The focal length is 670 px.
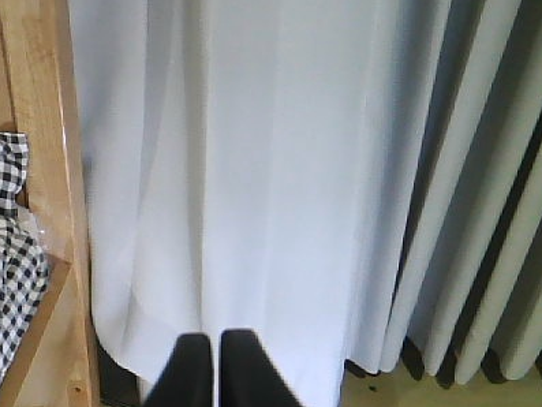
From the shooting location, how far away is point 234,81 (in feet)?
2.840

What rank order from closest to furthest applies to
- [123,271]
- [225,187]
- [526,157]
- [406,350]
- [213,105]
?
[213,105] < [225,187] < [123,271] < [526,157] < [406,350]

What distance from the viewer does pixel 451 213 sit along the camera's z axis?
3.888 ft

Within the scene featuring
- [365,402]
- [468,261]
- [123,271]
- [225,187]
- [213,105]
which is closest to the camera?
[213,105]

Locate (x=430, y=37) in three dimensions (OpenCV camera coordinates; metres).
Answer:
(0.217, -0.226, 0.951)

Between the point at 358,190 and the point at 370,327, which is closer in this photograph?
the point at 358,190

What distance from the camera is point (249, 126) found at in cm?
91.0

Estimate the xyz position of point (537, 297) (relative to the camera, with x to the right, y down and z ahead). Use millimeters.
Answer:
(464, 165, 1239)

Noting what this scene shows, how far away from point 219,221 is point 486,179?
1.478ft

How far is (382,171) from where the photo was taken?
3.492ft

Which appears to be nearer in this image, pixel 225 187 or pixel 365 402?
pixel 225 187

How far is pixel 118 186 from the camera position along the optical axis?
0.968 metres

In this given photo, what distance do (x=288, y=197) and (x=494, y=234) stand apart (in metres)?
0.409

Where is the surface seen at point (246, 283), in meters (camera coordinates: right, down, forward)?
(-0.037, 0.120, 1.015)

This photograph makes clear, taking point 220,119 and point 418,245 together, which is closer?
point 220,119

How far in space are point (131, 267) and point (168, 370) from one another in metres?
0.931

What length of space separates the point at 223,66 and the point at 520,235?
589mm

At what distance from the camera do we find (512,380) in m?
1.350

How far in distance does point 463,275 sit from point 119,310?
595 millimetres

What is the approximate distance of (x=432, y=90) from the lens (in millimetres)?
1026

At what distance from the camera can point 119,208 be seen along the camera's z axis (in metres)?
0.979

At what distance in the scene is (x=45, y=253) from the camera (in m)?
0.896

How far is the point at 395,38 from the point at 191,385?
2.747 feet
